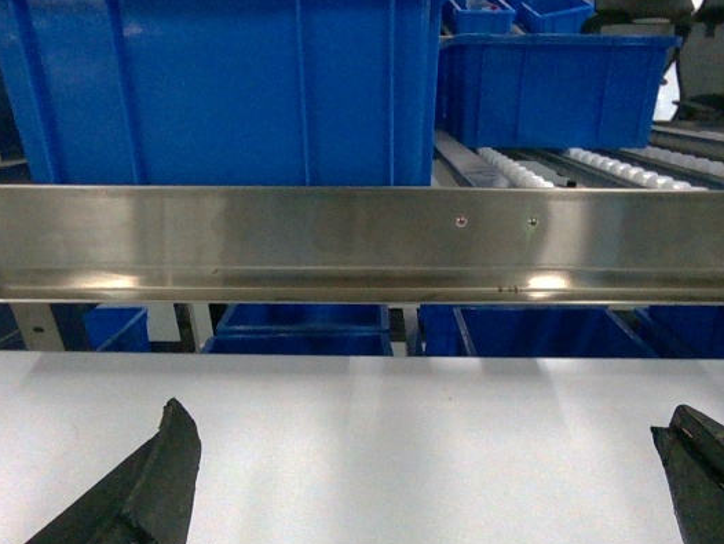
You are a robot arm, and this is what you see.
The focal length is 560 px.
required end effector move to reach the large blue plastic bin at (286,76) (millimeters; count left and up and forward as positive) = (78, 7, 367)
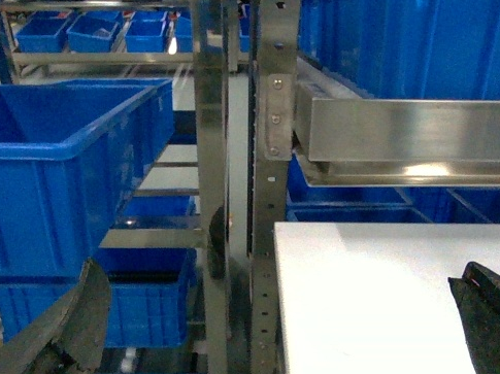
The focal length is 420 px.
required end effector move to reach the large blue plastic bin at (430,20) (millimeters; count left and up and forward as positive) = (-178, 3, 373)
